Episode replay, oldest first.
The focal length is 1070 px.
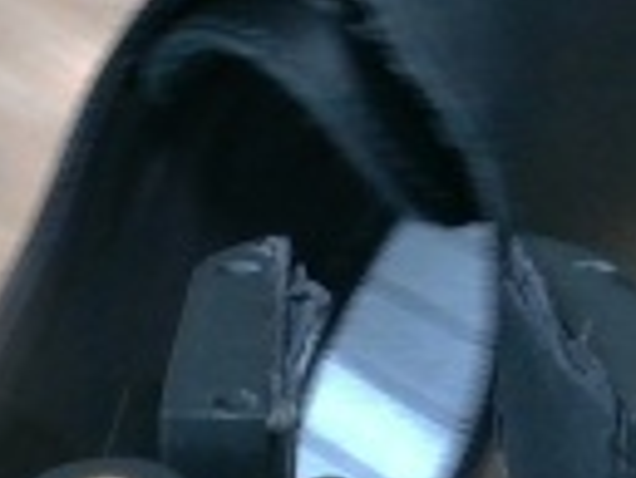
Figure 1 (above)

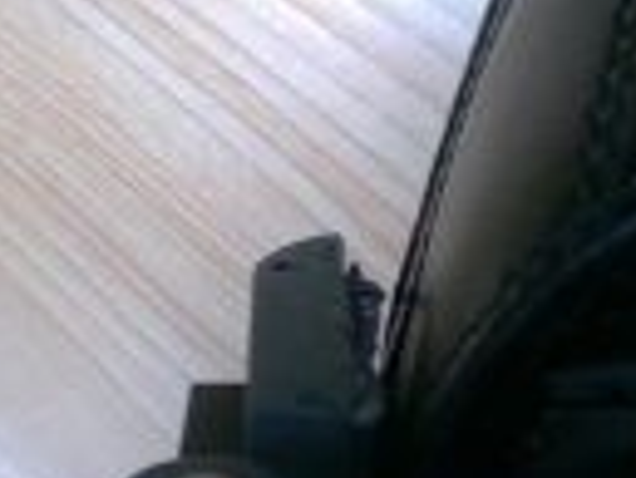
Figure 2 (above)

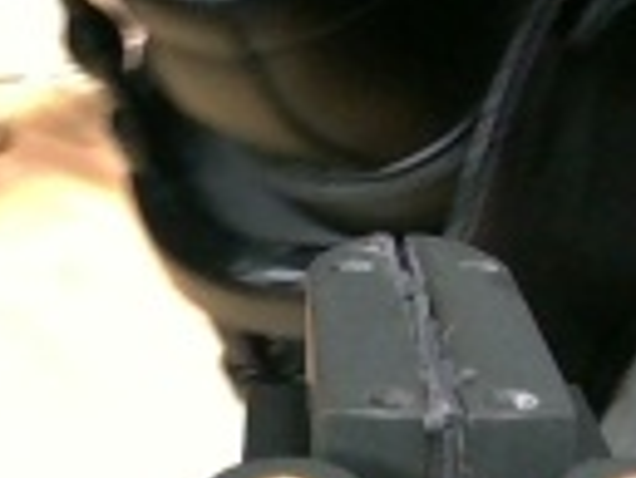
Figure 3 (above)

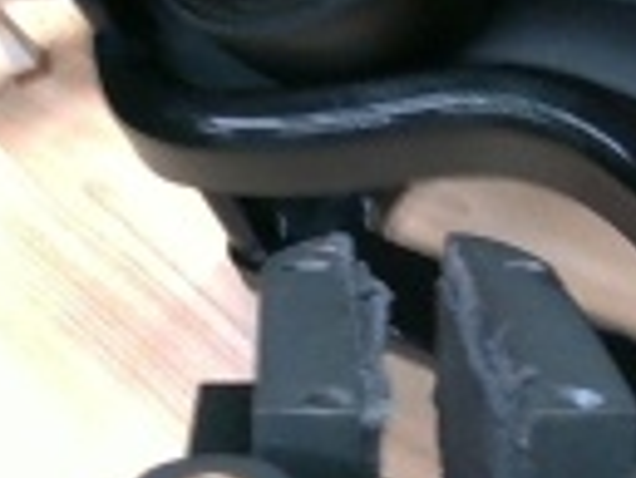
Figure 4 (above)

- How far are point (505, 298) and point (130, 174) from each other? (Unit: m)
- 0.318 metres
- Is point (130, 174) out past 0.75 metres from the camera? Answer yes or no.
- no
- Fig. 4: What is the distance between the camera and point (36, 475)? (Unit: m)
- 0.331 metres
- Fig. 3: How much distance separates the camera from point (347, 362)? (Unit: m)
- 0.089 metres
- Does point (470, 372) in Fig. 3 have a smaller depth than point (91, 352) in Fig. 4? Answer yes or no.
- yes
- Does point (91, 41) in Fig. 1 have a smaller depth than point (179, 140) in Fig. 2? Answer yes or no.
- no
